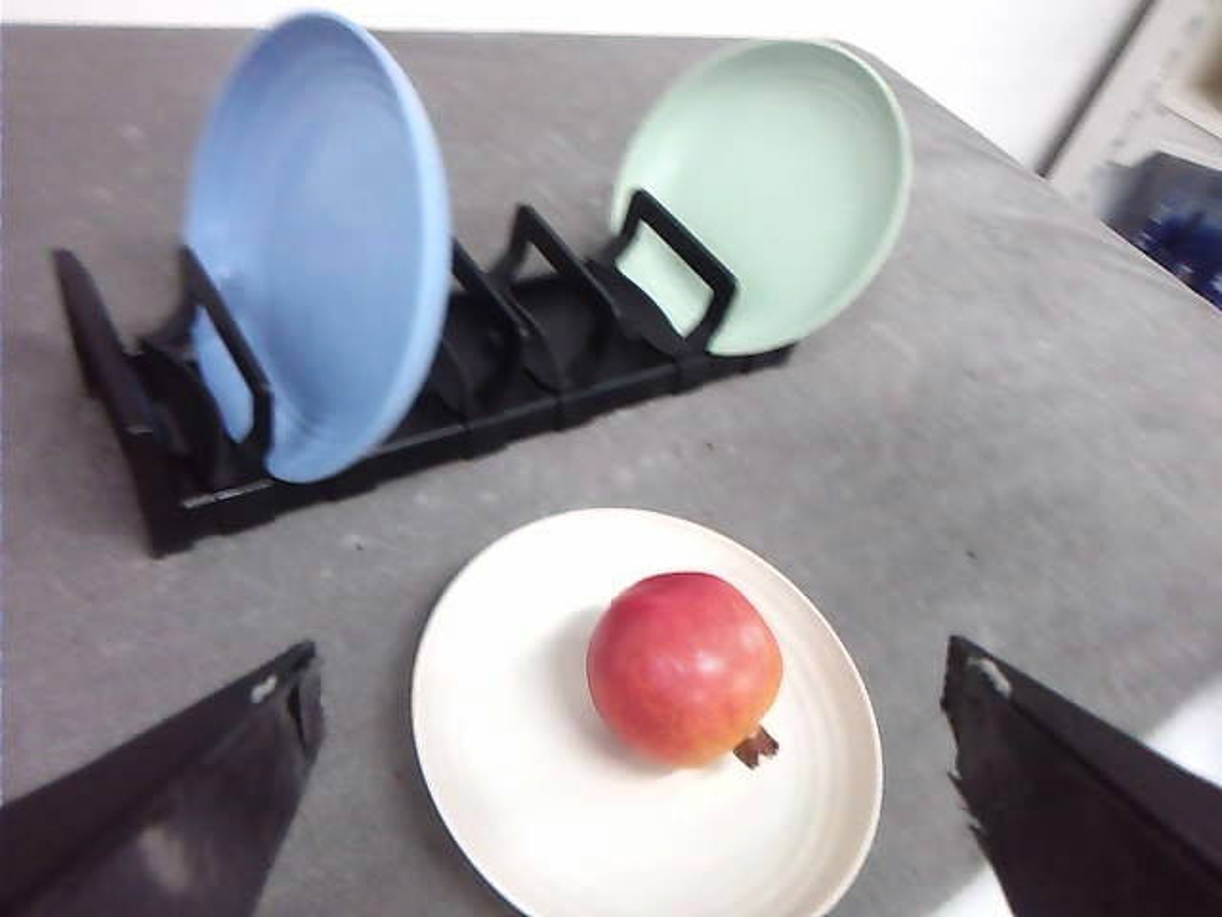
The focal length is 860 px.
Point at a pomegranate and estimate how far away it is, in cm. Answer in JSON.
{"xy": [686, 665], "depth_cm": 33.9}
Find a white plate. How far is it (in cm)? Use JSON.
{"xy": [518, 805], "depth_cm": 35.0}
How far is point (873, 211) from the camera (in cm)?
51.7
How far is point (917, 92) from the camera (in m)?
1.07
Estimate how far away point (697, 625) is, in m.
0.35
